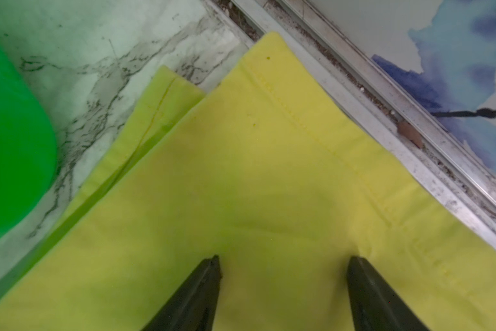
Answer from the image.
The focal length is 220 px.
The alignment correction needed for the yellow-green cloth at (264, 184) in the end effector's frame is 0.6 cm to the left and 3.0 cm up.
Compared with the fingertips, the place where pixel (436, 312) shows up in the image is lower.
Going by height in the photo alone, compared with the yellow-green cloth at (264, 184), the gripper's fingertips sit lower.
